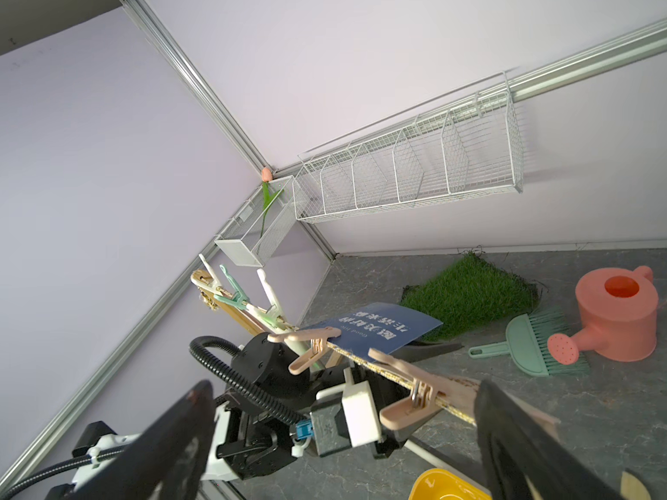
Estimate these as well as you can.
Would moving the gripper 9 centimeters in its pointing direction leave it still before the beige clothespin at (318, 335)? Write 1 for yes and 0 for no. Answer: 1
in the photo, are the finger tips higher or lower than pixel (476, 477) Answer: Higher.
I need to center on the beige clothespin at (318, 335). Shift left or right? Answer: Left.
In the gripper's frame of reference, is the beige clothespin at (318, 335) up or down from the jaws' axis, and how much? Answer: 11.1 centimeters down.
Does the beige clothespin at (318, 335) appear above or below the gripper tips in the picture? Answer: Above.
